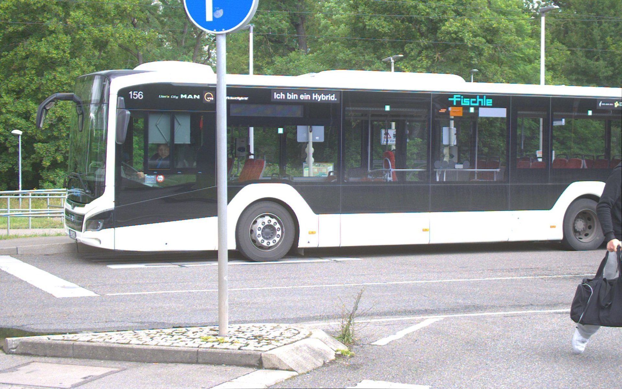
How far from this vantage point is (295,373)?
25.9 ft

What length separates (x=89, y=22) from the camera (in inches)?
2287

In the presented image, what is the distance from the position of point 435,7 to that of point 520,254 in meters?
26.9

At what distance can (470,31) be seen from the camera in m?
43.8

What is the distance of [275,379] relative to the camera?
25.7 ft

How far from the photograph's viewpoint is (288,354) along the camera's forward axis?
323 inches

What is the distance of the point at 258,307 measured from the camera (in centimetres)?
1185

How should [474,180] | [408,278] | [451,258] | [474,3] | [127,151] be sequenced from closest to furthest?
1. [408,278]
2. [127,151]
3. [451,258]
4. [474,180]
5. [474,3]

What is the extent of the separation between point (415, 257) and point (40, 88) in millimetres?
43455

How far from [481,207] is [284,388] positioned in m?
11.4

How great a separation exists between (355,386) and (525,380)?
4.15ft

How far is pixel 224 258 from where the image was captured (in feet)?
58.5

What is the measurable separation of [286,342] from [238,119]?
27.5 ft

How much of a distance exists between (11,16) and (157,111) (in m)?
45.5

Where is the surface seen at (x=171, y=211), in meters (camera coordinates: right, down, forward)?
(-2.04, 0.30, 16.49)

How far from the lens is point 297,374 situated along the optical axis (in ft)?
26.0

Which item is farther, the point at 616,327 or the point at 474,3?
the point at 474,3

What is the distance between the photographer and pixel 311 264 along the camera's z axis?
16.9 m

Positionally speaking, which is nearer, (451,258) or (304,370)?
(304,370)

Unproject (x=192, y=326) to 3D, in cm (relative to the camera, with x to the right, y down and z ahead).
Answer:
(-111, 129, 1058)

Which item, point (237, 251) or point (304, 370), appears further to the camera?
point (237, 251)

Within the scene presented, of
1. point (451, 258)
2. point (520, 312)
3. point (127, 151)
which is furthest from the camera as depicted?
point (451, 258)

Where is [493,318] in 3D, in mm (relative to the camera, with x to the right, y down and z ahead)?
(1808, 1246, 10873)
